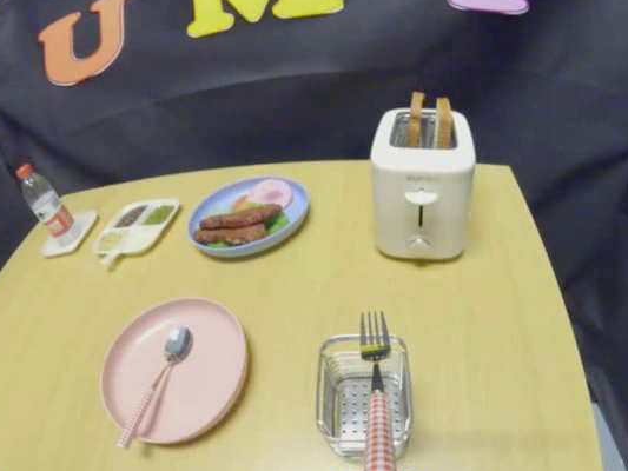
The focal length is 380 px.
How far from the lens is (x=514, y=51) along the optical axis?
629 millimetres

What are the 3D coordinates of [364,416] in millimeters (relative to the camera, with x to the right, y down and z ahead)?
(42, 192, 315)

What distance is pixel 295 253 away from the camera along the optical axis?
22.06 inches

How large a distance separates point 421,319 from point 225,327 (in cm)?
23.8

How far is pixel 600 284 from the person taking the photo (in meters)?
0.826

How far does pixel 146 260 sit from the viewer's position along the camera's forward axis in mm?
609

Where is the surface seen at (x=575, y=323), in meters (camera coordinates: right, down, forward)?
(0.797, 0.278, 0.936)

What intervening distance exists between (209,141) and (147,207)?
0.258m

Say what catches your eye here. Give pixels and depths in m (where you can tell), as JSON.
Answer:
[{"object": "wire cutlery holder", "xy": [337, 389]}, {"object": "white toaster", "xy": [421, 186], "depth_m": 0.417}, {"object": "pink plate", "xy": [210, 383], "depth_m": 0.388}, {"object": "wooden table", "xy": [493, 353], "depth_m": 0.362}, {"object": "bottle", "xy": [44, 200]}, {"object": "fork", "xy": [378, 436]}]

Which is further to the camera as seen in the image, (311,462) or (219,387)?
(219,387)

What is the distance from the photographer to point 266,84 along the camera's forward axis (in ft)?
2.532

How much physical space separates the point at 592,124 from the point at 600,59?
0.197 meters

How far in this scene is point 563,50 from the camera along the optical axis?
1.920 feet

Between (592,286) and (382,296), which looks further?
(592,286)

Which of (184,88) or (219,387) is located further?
(184,88)

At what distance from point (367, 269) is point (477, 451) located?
1.006ft

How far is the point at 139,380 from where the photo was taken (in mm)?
404

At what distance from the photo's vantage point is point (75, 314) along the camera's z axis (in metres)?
0.537
